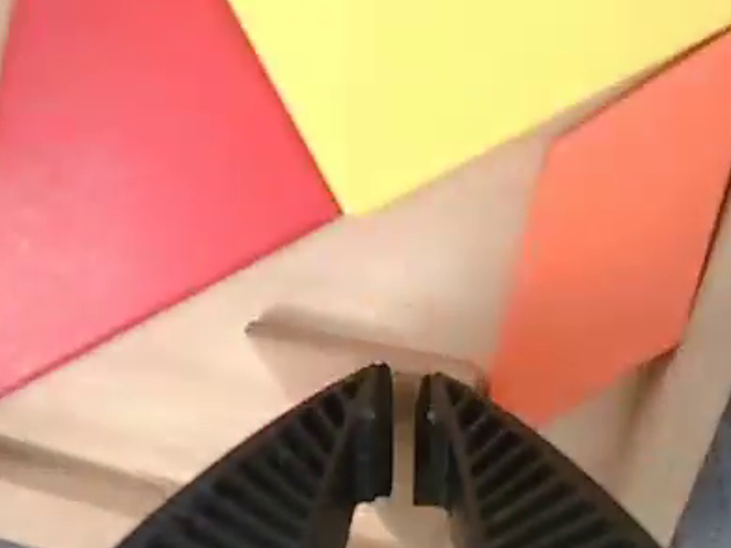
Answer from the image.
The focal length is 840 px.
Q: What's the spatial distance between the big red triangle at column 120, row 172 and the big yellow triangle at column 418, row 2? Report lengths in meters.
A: 0.046
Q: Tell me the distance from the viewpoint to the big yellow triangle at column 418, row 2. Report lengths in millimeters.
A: 110
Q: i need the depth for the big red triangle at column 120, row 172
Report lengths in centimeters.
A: 11.8
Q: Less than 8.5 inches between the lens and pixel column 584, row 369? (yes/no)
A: yes
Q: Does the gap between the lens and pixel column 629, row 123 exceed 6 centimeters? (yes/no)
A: yes
